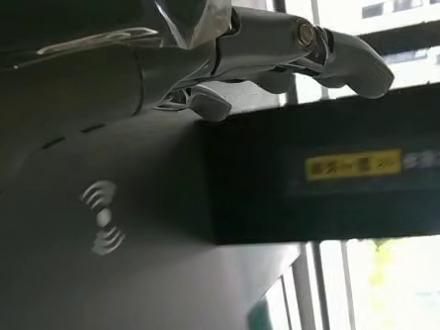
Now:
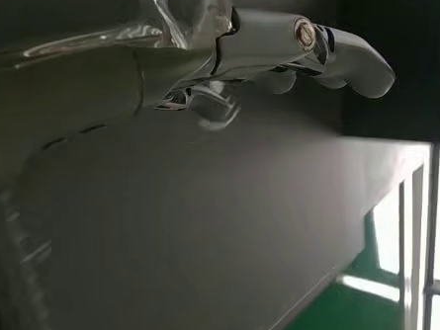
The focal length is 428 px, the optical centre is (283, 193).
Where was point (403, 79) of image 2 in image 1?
[259, 195]
